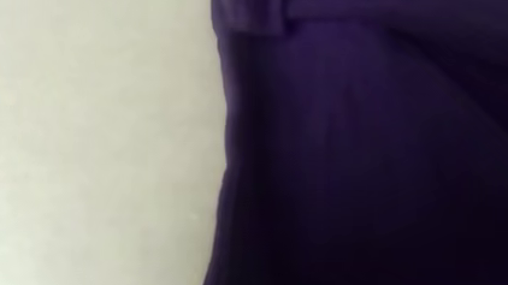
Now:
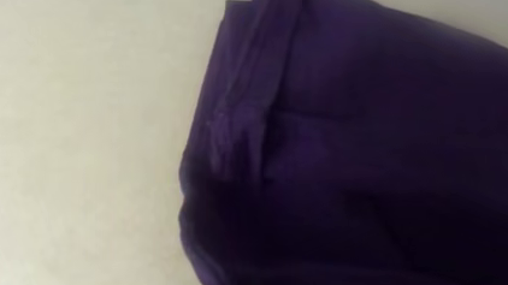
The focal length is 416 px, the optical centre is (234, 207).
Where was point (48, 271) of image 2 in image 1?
[35, 155]
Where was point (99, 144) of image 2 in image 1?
[92, 18]
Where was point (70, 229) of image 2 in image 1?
[60, 105]
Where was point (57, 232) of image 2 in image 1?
[45, 111]
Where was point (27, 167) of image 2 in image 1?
[12, 52]
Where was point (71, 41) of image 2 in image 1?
out of view
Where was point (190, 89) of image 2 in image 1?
out of view
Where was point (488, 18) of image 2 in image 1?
out of view
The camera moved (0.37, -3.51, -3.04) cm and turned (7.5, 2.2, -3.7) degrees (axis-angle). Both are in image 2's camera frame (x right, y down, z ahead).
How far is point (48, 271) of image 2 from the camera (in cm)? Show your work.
Match in image 1: (35, 155)
Lens distortion: too large to triangulate
Estimated depth ≈ 17.4 cm
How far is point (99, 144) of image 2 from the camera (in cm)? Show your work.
Match in image 1: (92, 18)
Lens distortion: too large to triangulate
Estimated depth ≈ 20.2 cm
